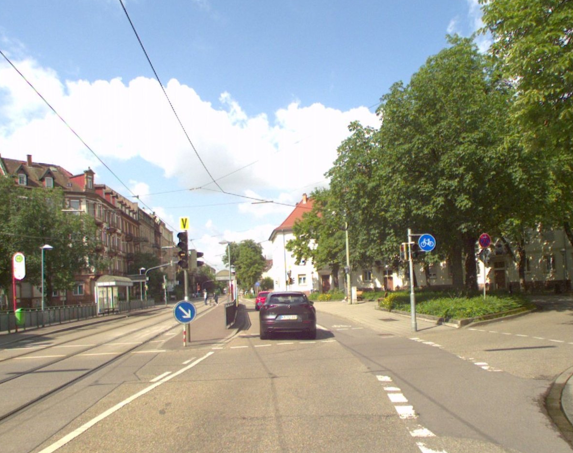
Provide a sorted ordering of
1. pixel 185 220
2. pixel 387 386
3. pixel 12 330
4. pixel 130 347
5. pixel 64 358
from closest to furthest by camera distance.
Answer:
1. pixel 387 386
2. pixel 64 358
3. pixel 130 347
4. pixel 185 220
5. pixel 12 330

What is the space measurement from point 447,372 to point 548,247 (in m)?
44.3

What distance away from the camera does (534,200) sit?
20.8 m

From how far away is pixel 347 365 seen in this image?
29.2ft

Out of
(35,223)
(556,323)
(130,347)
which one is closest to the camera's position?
(130,347)

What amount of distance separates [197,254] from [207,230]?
0.87m

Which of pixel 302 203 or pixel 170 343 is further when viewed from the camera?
pixel 302 203

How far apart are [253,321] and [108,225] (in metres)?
57.1

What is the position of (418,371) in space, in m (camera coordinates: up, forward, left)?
(-2.55, 8.07, -2.34)

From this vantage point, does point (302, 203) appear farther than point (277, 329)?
Yes

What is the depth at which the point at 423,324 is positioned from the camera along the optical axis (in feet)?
58.3

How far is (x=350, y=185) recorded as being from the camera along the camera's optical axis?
23047 millimetres

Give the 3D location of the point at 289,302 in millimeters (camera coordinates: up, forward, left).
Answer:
(-2252, 13707, -82)

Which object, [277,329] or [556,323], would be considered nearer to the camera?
[277,329]

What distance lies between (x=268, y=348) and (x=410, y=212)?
1153 cm

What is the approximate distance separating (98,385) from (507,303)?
17662mm

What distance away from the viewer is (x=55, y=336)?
18.6m

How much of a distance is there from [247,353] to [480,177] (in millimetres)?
15395

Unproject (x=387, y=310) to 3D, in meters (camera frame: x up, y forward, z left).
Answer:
(-4.46, 24.71, -5.36)

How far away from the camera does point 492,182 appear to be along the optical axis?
21.1m

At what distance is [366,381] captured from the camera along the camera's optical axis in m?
7.37

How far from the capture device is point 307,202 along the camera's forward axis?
7423 centimetres

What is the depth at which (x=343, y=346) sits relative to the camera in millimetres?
12106
